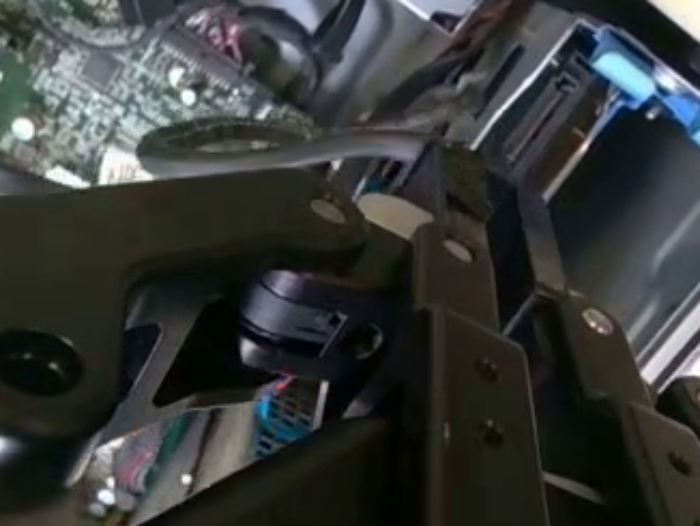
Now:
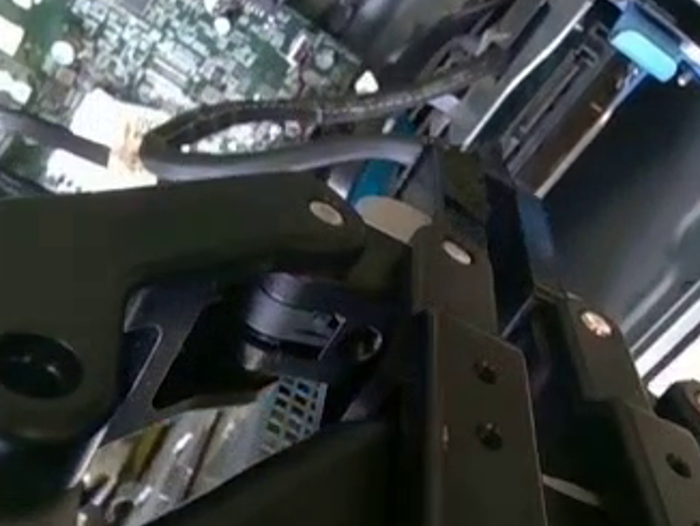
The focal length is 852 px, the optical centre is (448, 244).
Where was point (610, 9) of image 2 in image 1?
[587, 40]
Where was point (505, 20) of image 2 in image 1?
[479, 65]
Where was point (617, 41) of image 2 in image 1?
[598, 64]
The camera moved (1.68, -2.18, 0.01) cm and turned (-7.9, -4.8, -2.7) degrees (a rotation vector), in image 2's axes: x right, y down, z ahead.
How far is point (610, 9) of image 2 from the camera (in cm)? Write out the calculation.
In image 1: (587, 40)
Lens distortion: small
Corrected for the turn = (587, 40) rotated by (7.9, 4.8, 2.7) degrees = (682, -85)
Parallax in y = -85 - 9 = -94 px
Pixels from centre = -85 - 244 = -329 px
Depth = (focal length * move down - pixels from centre * move ahead) / parallax = (852 * (-2.18) - (-329) * 0.01) / (-94) = (-1857.36 - (-3.29)) / (-94) = -1854.07 / (-94) = 19.7 cm
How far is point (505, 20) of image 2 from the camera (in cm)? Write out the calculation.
In image 1: (479, 65)
Lens distortion: small
Corrected for the turn = (479, 65) rotated by (7.9, 4.8, 2.7) degrees = (565, -60)
Parallax in y = -60 - 20 = -80 px
Pixels from centre = -60 - 244 = -304 px
Depth = (focal length * move down - pixels from centre * move ahead) / parallax = (852 * (-2.18) - (-304) * 0.01) / (-80) = (-1857.36 - (-3.04)) / (-80) = -1854.32 / (-80) = 23.2 cm
